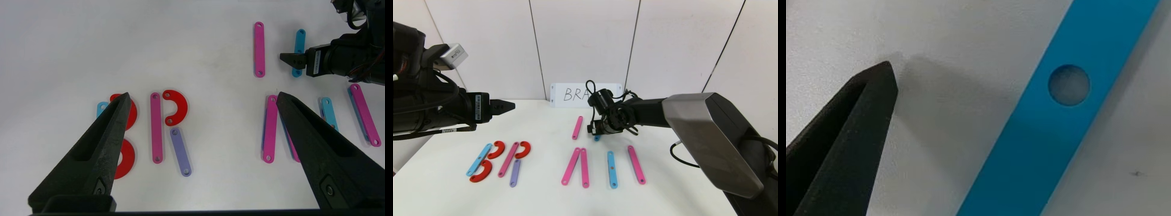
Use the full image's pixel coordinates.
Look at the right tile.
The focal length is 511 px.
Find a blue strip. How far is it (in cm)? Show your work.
Location: (1073, 83)
Endpoints: (1040, 61), (1105, 97)
Span in pixels = √((1105 - 1040)² + (97 - 61)²) = 74 px
Real span ≈ 1.8 cm
Distance = focal length · real span / span in pixels = 511 · 1.8 / 74 = 12.4 cm
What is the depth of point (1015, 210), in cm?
12.3
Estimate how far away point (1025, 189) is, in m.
0.123
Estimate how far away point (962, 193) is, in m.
0.133
